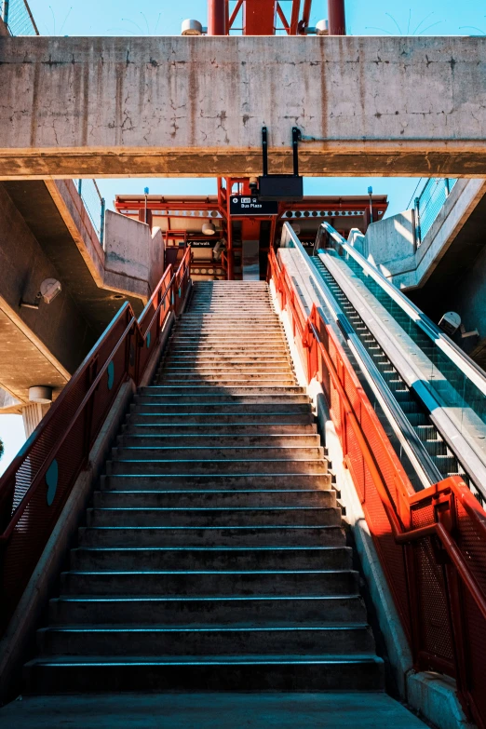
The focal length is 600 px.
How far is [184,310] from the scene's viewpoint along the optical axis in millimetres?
14242

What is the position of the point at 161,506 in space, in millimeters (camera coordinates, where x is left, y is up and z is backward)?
(719, -1257, -5270)

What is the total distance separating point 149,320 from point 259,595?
19.0ft

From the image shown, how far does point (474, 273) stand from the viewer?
12.1m

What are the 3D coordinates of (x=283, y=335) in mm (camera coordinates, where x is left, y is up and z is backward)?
(-744, 530, -10977)

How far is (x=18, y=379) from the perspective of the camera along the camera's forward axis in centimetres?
1334

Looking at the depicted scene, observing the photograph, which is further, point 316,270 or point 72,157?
point 316,270

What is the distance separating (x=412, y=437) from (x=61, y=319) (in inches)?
316

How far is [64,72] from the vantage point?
5.29m

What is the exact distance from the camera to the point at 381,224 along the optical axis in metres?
14.9

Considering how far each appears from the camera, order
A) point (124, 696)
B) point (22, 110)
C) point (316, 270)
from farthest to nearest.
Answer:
1. point (316, 270)
2. point (22, 110)
3. point (124, 696)

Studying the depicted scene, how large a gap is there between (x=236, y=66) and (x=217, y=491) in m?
3.82

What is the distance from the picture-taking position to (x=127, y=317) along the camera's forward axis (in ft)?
25.2

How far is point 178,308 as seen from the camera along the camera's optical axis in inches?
535

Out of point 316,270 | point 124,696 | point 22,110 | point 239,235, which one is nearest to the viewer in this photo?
point 124,696

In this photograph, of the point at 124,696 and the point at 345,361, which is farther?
the point at 345,361

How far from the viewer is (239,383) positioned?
27.5 feet

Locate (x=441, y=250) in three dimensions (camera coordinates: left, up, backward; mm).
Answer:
(-3838, 2193, -11531)

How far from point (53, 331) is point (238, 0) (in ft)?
42.0

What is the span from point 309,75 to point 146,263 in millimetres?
8473

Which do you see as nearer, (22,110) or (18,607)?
(18,607)

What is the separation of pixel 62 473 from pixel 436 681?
3.01m

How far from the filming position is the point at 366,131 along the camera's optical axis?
525 centimetres
